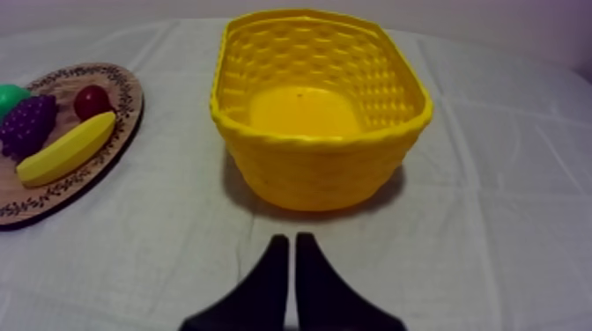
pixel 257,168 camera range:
257 millimetres
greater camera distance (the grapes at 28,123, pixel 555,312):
the grapes at 28,123
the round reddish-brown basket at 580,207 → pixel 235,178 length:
no round reddish-brown basket in view
